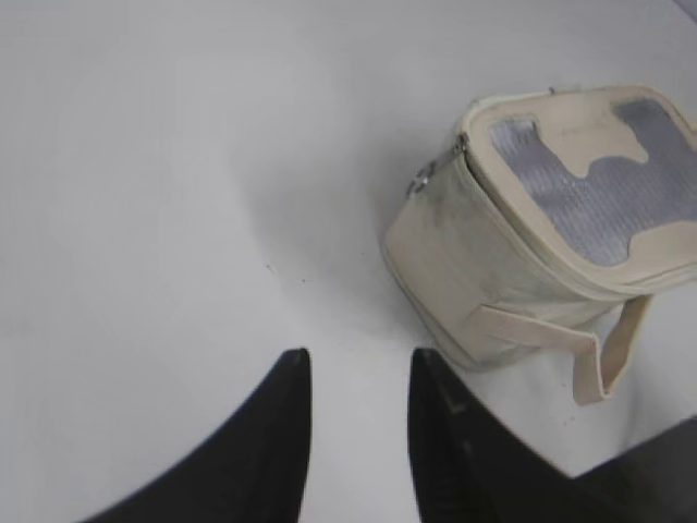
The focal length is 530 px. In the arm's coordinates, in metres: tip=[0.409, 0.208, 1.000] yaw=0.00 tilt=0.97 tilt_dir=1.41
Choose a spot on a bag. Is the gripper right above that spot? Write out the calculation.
Bag: pixel (468, 263)
Where the gripper would land: (259, 519)
Error right in the picture: about 0.103 m
Error up in the picture: about 0.131 m
Picture right, in the arm's axes = (cos(yaw), sin(yaw)) = (cos(0.00), sin(0.00)) = (1.000, 0.000)
Picture up, in the arm's axes = (-sin(yaw), cos(yaw)) = (0.000, 1.000)
Move = error right * picture right + error up * picture up = 0.103 * (1.000, 0.000) + 0.131 * (0.000, 1.000) = (0.103, 0.131) m
Goal = tip + move = (0.409, 0.208) + (0.103, 0.131) = (0.512, 0.339) m
Distance to move = sqrt(0.103^2 + 0.131^2) = 0.167 m
Lined up (within 0.02 m)? 0.167 >= 0.02, so no
